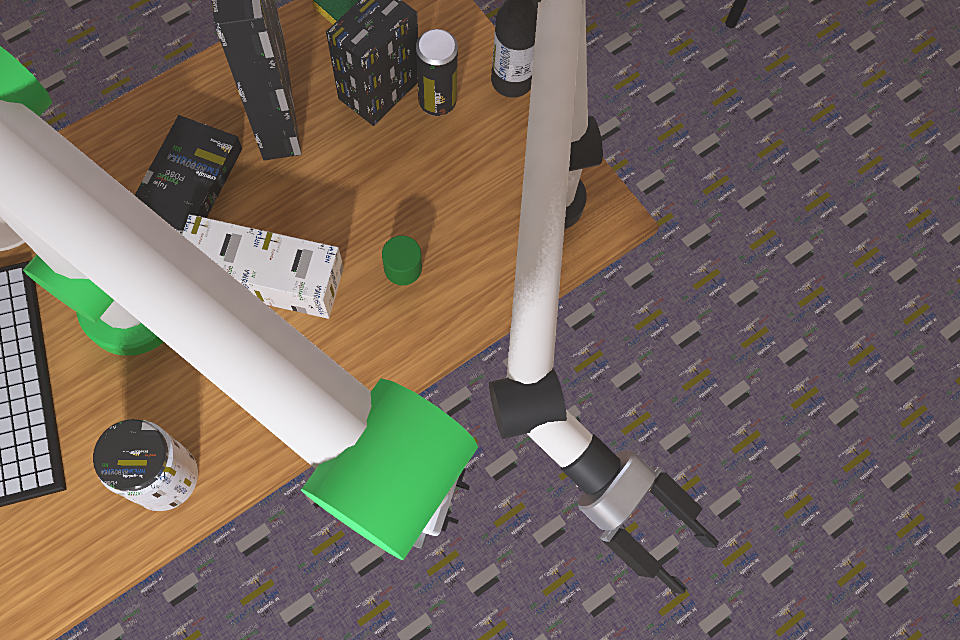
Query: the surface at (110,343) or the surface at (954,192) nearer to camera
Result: the surface at (110,343)
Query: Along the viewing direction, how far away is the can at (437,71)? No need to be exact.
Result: around 1.3 meters
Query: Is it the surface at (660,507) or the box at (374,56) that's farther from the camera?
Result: the surface at (660,507)
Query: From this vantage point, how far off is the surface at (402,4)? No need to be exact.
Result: around 1.3 meters
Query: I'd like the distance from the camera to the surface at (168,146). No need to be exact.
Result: around 1.3 meters
